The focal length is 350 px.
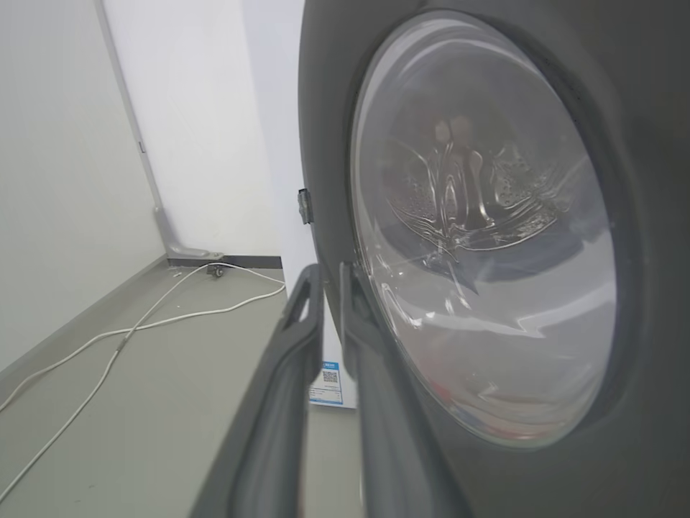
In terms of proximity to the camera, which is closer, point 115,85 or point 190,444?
point 190,444

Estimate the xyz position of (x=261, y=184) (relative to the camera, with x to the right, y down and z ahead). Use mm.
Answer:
(-273, -243, 1139)

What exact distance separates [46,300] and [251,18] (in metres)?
0.905

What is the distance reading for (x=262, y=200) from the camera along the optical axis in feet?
3.824

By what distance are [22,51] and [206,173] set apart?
53.4cm

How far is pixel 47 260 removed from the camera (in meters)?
0.884

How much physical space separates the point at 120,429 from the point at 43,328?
381mm

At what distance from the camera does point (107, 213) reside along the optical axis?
105.1 centimetres

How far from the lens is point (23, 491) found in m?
0.623

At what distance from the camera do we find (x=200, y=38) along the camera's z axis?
0.971m

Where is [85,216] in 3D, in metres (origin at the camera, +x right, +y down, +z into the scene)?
(-0.734, -0.119, 0.983)

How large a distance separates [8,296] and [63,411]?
297 millimetres

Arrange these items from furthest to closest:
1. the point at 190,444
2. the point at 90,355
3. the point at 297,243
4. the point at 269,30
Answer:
the point at 90,355 > the point at 190,444 > the point at 297,243 > the point at 269,30

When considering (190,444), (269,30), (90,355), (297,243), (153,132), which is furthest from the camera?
(153,132)

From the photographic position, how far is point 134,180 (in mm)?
1138

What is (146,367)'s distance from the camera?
0.898 m

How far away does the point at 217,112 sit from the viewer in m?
1.066

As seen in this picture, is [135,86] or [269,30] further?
[135,86]

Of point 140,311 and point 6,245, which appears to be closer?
point 6,245

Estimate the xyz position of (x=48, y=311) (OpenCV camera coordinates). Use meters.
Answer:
(-0.764, 0.136, 0.894)

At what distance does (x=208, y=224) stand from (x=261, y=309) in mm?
408

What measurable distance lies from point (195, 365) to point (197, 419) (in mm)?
179

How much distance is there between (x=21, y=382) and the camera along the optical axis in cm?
86.6
